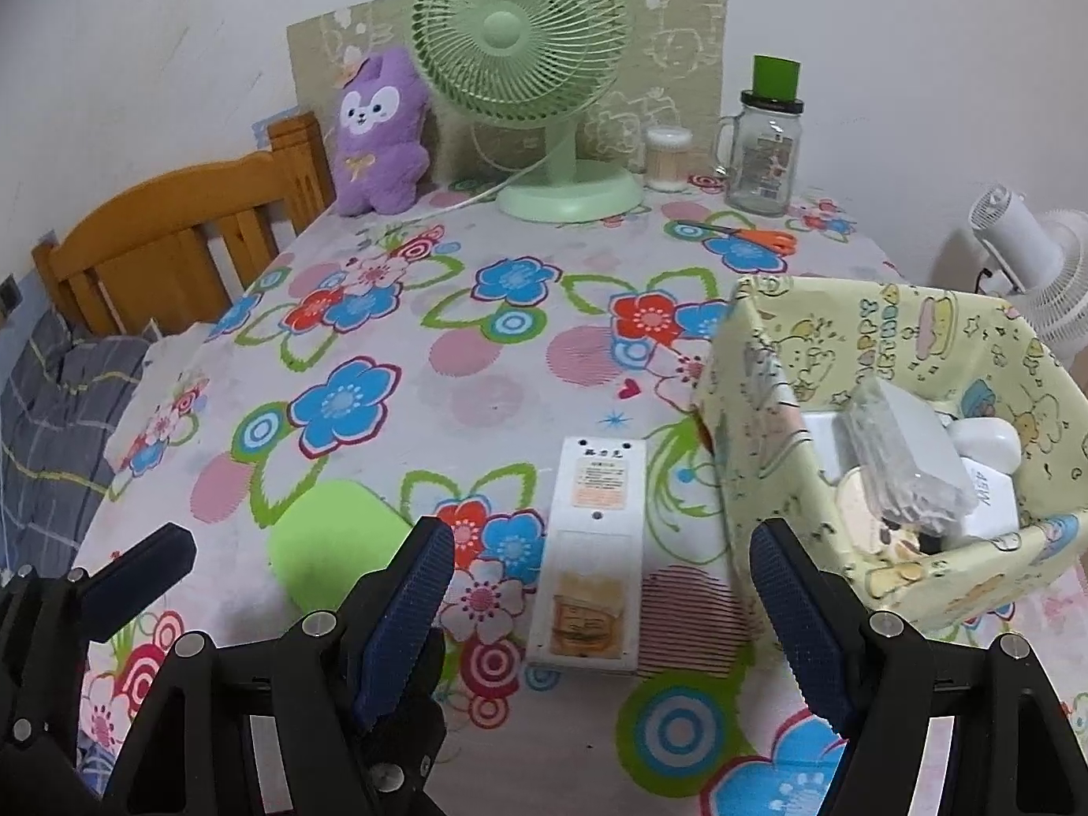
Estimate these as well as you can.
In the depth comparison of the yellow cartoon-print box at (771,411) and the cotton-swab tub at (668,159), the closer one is the yellow cartoon-print box.
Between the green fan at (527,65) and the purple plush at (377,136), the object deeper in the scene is the purple plush.
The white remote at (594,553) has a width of 4.4 centimetres.
